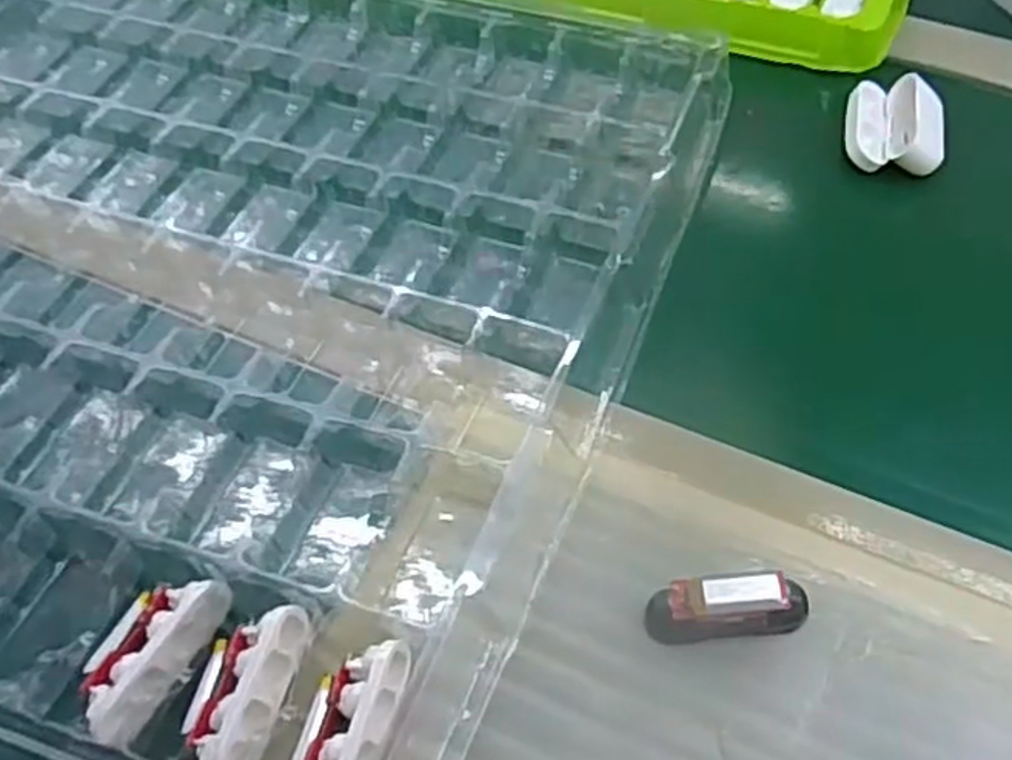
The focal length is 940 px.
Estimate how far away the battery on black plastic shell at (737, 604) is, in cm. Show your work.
Edge pixels: (643, 616), (808, 599)
Actual size ~ 6.4 cm
Size in pixels = sqrt((808 - 643)**2 + (616 - 599)**2) = 166 px
Distance from the camera = focal length * actual size / size in pixels = 940 * 6.4 / 166 = 36.2 cm
